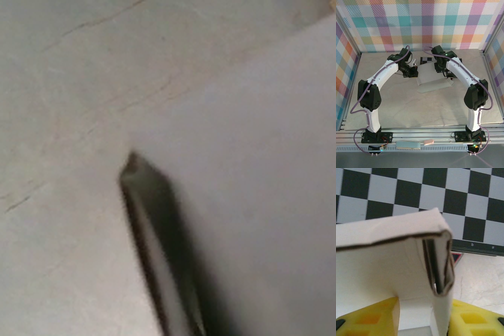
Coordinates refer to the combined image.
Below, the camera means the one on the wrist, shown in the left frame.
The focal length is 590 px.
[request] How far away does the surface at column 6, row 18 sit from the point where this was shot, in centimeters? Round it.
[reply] About 21 centimeters.
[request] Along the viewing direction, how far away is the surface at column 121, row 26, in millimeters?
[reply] Estimated at 226 millimeters.
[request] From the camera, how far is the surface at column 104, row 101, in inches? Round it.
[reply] I'd estimate 9 inches.
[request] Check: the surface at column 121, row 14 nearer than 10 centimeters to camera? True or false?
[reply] false
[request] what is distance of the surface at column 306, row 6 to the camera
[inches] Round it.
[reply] 10 inches.
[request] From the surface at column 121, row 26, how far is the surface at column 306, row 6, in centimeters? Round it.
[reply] Somewhere around 8 centimeters.
